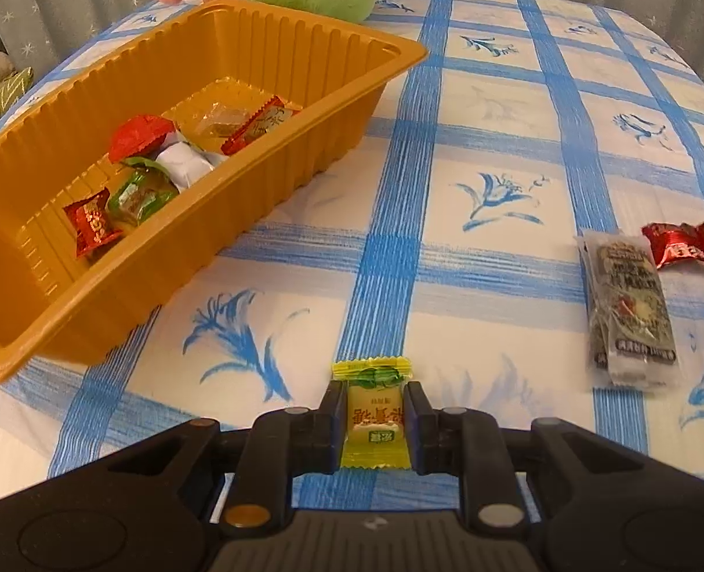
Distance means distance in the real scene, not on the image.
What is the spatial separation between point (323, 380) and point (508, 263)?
0.11 meters

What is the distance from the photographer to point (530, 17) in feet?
1.39

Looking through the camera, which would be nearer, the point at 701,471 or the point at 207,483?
the point at 207,483

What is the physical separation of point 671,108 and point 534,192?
227 mm

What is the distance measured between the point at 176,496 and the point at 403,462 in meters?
0.10

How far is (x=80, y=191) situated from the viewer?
0.26 meters

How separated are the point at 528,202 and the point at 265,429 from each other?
8.07 inches

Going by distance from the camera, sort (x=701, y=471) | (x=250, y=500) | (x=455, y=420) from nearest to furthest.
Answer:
(x=250, y=500), (x=455, y=420), (x=701, y=471)

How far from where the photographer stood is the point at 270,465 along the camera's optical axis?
76 mm

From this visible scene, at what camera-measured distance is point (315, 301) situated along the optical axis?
0.20 m

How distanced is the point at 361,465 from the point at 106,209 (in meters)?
0.21

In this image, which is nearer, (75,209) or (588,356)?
(588,356)

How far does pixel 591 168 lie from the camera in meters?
0.25

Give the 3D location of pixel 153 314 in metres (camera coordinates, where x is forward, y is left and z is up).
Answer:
(0.204, 0.101, -0.014)

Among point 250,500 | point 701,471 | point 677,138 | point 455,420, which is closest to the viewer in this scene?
point 250,500

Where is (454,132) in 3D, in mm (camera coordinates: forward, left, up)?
(274, -68, 104)

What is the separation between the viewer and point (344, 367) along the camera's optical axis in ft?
0.52

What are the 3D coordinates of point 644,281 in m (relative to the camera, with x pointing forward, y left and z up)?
(0.173, -0.140, 0.002)

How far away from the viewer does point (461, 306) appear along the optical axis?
0.20m

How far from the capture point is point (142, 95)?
28.7 centimetres

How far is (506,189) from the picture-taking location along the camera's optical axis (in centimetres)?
24.1

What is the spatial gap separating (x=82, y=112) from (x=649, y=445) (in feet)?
1.31

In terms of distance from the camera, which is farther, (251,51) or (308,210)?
(251,51)
